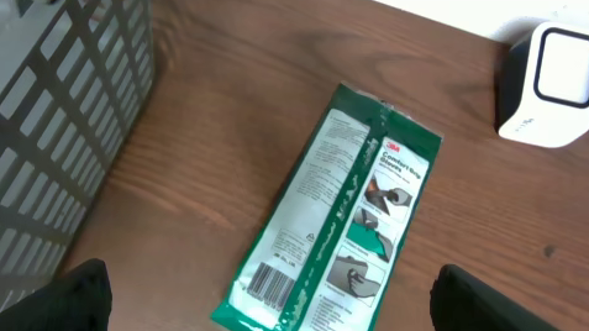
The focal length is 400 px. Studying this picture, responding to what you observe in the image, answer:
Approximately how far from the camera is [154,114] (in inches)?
17.34

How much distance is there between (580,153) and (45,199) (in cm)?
58.2

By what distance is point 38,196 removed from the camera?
0.815ft

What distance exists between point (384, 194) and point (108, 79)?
29.4 centimetres

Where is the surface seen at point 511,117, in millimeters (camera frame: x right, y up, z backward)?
(247, 55, -466)

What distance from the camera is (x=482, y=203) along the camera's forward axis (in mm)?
470

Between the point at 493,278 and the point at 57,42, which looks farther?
the point at 493,278

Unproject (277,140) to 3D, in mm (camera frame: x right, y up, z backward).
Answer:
(-20, 29, -454)

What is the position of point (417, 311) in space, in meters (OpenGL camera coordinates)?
(0.124, -0.148, -0.420)

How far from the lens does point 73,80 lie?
0.23 m

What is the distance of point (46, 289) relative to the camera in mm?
75

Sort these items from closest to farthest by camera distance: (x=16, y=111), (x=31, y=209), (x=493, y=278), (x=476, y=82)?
1. (x=16, y=111)
2. (x=31, y=209)
3. (x=493, y=278)
4. (x=476, y=82)

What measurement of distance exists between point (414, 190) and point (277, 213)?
0.16m

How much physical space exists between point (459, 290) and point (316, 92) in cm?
41.3

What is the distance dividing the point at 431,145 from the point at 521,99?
0.348 ft

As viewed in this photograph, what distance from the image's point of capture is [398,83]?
50.4cm

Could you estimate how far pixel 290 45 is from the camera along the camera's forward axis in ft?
1.63

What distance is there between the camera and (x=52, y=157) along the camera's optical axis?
24.6cm

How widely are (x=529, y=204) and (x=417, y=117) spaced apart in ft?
0.53

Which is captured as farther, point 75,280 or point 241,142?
point 241,142

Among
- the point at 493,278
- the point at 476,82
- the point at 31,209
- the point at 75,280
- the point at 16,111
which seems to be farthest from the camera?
the point at 476,82

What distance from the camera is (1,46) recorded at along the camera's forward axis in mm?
152

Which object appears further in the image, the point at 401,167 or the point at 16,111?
the point at 401,167
